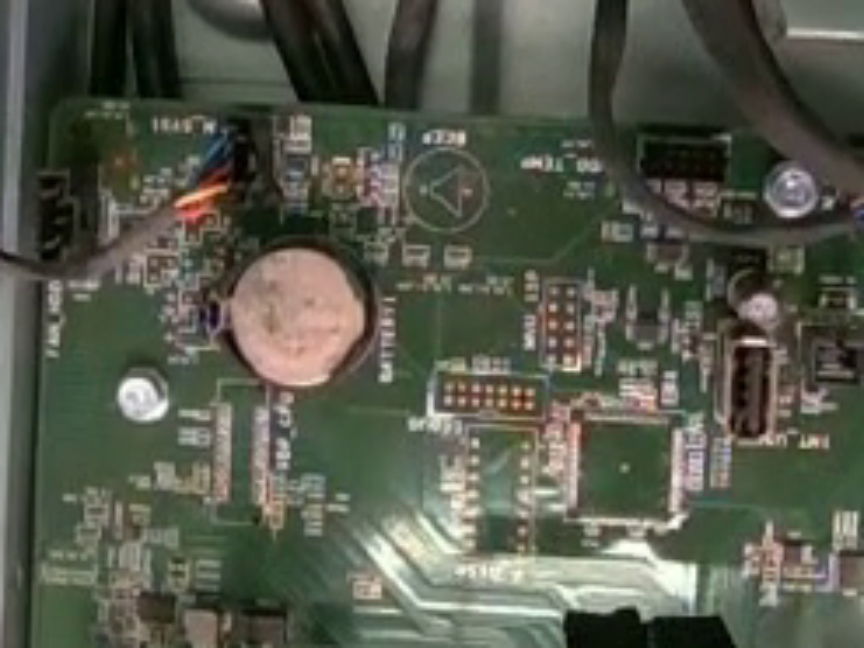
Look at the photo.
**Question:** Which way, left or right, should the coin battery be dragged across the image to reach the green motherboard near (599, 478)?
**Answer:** right

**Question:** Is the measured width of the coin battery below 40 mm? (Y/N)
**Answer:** Y

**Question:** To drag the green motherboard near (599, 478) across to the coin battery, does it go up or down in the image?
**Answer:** up

